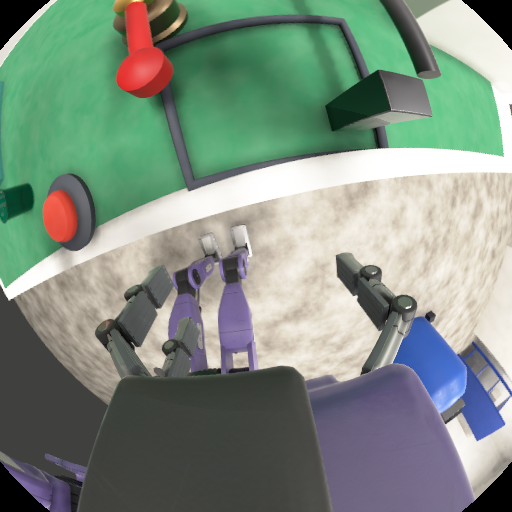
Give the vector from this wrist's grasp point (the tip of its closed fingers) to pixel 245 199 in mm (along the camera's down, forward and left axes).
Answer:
(-103, 119, 16)

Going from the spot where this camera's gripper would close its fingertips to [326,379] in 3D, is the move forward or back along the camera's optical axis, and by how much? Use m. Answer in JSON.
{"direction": "back", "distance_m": 0.109}

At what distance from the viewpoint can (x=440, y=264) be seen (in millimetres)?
1370

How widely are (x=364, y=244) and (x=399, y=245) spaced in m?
0.358

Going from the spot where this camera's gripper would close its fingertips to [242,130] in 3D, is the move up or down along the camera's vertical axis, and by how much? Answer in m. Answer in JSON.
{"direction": "up", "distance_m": 0.184}

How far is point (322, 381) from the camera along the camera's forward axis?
43mm

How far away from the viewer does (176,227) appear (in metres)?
1.152

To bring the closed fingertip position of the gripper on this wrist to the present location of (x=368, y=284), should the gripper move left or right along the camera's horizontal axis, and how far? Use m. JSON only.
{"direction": "right", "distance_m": 0.065}

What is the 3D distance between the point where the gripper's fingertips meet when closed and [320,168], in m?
0.202

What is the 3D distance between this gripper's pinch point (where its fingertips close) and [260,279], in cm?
118.2

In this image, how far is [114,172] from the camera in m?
0.226

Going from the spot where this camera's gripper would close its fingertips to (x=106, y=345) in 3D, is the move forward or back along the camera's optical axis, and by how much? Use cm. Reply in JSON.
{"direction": "back", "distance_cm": 7.8}

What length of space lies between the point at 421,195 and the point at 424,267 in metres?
0.698

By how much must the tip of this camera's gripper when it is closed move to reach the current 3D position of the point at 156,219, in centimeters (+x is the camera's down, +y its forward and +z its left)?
(-8.0, 12.4, 15.5)

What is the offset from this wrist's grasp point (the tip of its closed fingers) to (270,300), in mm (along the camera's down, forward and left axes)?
(299, 1252, -104)

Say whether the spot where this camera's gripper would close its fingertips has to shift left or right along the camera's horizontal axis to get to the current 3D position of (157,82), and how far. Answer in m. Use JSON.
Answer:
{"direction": "left", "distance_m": 0.095}

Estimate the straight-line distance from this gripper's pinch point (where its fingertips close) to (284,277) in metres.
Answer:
1.197

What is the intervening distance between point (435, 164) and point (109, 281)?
1.910 m

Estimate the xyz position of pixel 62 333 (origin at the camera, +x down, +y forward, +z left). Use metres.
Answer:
(1.062, 1.625, 2.650)

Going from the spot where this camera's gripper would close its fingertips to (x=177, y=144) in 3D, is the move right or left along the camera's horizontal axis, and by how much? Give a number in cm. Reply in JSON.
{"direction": "left", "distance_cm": 9.8}
